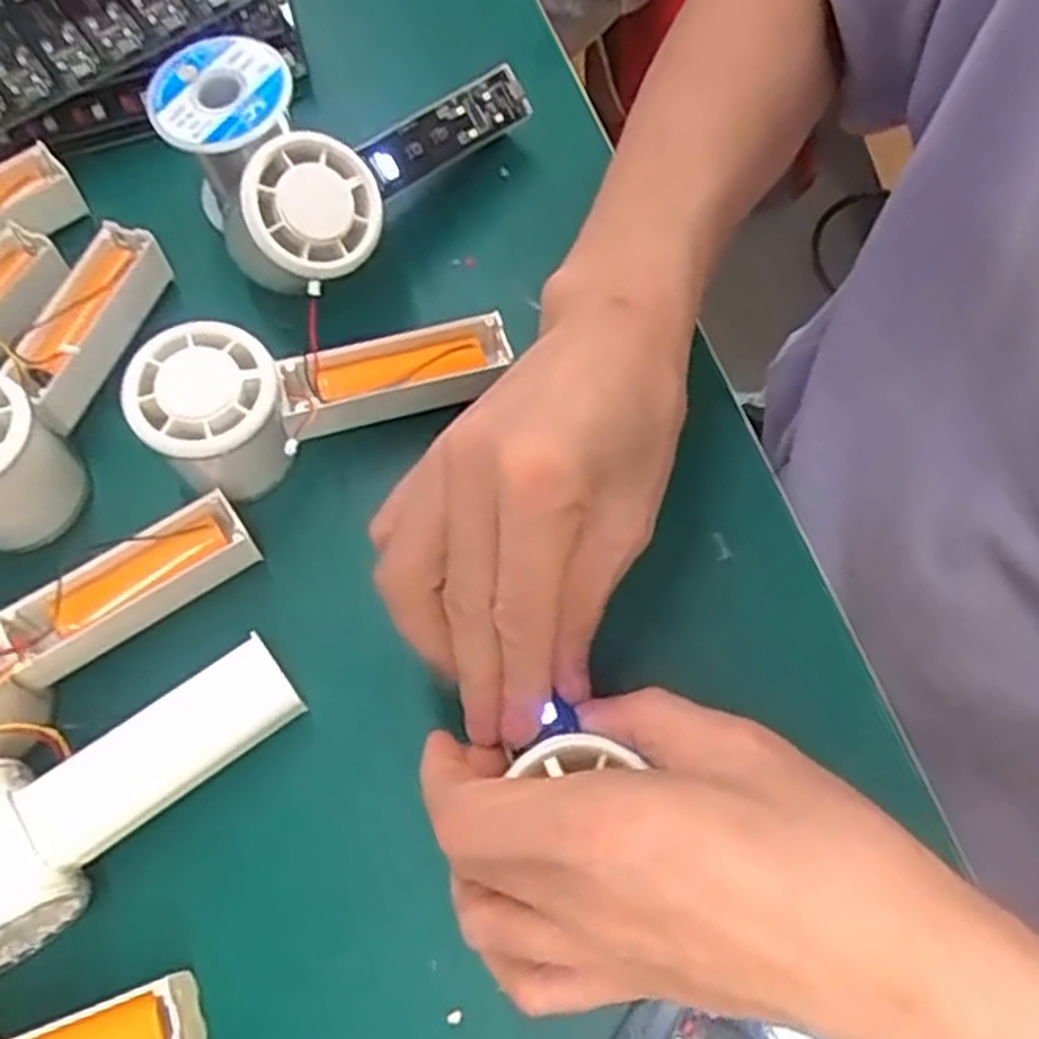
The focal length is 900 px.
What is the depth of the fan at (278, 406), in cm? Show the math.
Edges: (121, 378), (507, 368)
True span ≈ 16.0 cm
Apparent span = √((507 - 121)² + (378 - 368)²) = 386 px
Distance = focal length · true span / apparent span = 900 · 16.0 / 386 = 37.3 cm
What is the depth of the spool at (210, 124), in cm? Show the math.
Edges: (290, 69), (203, 204)
True span ≈ 7.3 cm
Apparent span = √((290 - 203)² + (204 - 69)²) = 161 px
Distance = focal length · true span / apparent span = 900 · 7.3 / 161 = 40.8 cm
